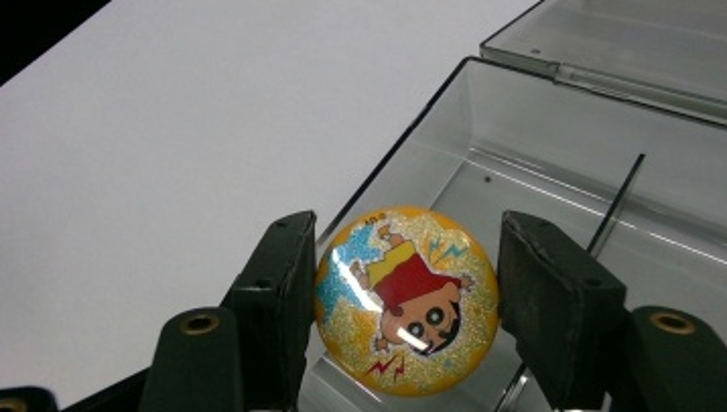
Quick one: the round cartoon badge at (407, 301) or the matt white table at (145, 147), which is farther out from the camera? Out of the matt white table at (145, 147) and the round cartoon badge at (407, 301), the one further from the camera is the matt white table.
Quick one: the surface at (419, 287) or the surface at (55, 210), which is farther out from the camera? Out of the surface at (55, 210) and the surface at (419, 287), the one further from the camera is the surface at (55, 210).
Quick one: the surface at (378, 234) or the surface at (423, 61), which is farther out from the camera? Out of the surface at (423, 61) and the surface at (378, 234), the one further from the camera is the surface at (423, 61).
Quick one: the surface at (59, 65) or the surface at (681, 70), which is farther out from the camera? Out of the surface at (681, 70) and the surface at (59, 65), the one further from the camera is the surface at (59, 65).
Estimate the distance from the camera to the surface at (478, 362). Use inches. Looking through the camera, the surface at (478, 362) is about 3.4in away.
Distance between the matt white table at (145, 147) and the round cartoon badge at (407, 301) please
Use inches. The distance of the matt white table at (145, 147) from the round cartoon badge at (407, 301) is about 8.4in.
